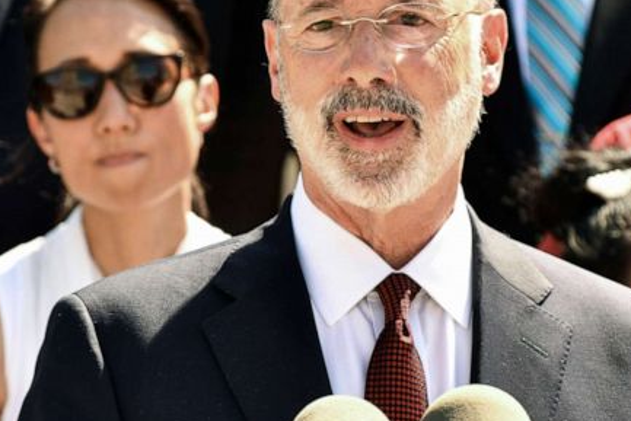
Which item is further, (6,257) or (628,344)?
(6,257)

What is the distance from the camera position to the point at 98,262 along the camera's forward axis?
9.77 metres

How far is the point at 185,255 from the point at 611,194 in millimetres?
3591

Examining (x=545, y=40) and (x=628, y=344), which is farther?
(x=545, y=40)

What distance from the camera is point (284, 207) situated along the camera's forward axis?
643 cm

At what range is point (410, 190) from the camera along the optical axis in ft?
19.8

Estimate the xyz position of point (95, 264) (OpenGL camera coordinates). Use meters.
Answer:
(-0.46, -0.11, -9.73)

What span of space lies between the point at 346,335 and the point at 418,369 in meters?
0.19

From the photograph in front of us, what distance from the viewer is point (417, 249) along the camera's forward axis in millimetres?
6301

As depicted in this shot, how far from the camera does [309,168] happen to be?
619 cm

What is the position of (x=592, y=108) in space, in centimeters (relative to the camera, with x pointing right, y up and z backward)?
(67, 25, -1121)

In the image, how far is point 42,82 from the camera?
32.4 ft

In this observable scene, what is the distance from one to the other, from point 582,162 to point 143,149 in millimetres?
1032

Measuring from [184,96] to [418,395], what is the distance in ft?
13.4

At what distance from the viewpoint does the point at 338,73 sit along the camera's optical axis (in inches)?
238

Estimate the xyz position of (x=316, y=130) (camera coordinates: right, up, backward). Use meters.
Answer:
(0.00, 0.11, -6.09)

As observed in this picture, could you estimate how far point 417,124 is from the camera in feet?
20.0

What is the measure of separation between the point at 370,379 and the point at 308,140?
1.17 ft

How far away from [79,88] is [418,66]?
12.5 feet

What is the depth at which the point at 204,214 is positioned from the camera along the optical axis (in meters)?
10.9
